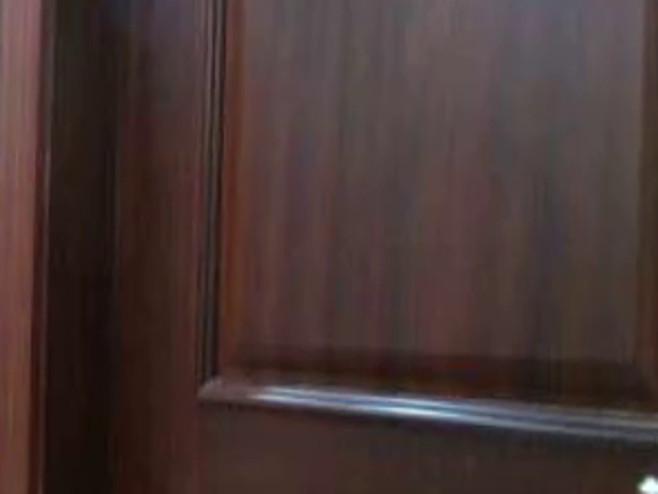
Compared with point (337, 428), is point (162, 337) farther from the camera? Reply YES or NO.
YES.

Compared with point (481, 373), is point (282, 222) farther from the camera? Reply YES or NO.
YES.

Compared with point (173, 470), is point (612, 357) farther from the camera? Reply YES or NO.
NO.

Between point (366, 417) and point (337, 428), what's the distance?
Close to 1.2 inches.

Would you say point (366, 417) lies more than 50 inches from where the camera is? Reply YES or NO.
NO.

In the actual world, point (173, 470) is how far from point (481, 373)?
They're about 13.1 inches apart.

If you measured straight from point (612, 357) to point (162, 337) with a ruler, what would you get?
17.1 inches or so.

